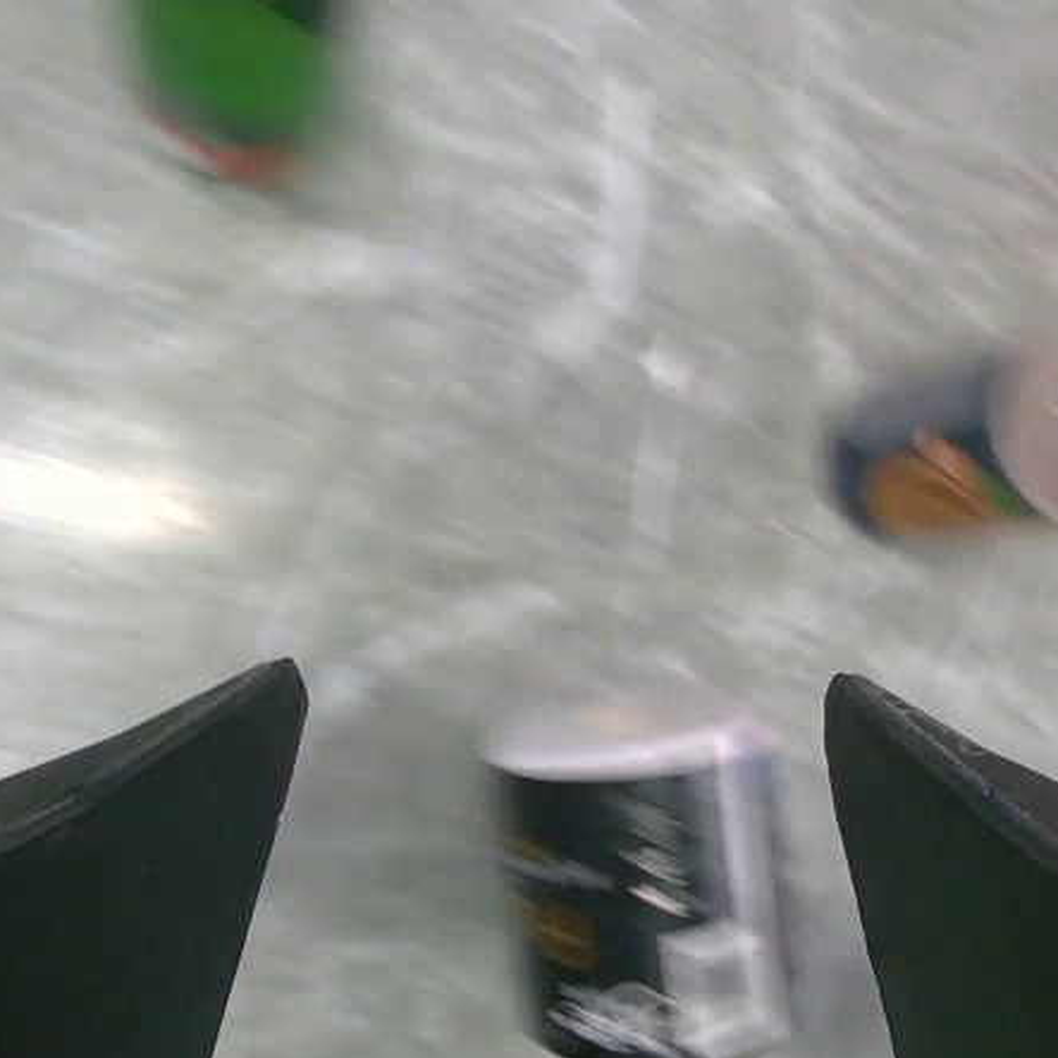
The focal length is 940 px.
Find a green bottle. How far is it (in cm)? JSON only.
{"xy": [235, 70], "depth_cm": 26.4}
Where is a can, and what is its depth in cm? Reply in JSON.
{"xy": [638, 801], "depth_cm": 28.2}
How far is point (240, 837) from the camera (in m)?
0.125
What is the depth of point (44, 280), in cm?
31.1
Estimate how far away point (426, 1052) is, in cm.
35.8
